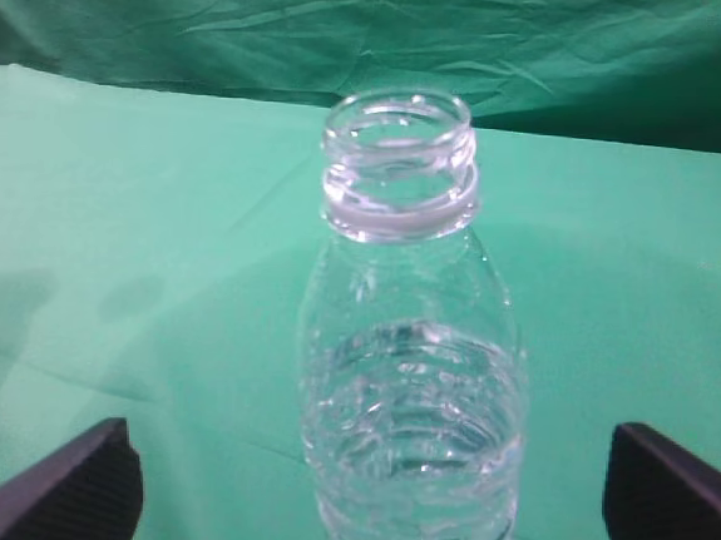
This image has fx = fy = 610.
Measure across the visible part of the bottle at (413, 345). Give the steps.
Real span ~ 11.5 cm
Endpoints: (299, 345), (521, 345)
Span in pixels = 521 - 299 = 222 px
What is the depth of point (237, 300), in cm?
36.4
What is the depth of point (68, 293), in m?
0.38
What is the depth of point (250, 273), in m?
0.39
